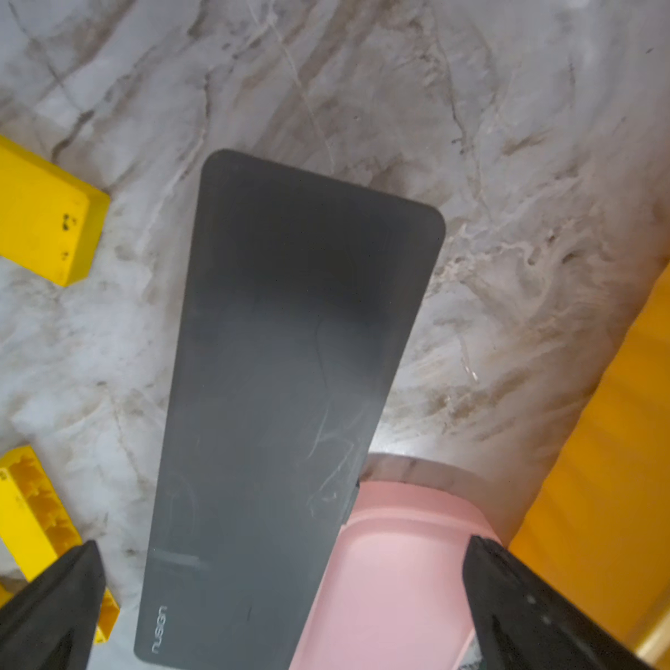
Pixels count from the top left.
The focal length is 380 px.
How much do I need to move up or down, in my own frame, to center the gripper on the pink pencil case @ (397,581)? [mm] Roughly is fine. Say it as you would aloud.
Down: sixty-five millimetres.
Tell the distance of the fingers tips to the black pencil case @ (292,377). [mm] Roughly is fine. Say it as you would aloud.
Forty-seven millimetres.
Looking at the image, is the pink pencil case @ (397,581) situated on the gripper's left or right?
Right.
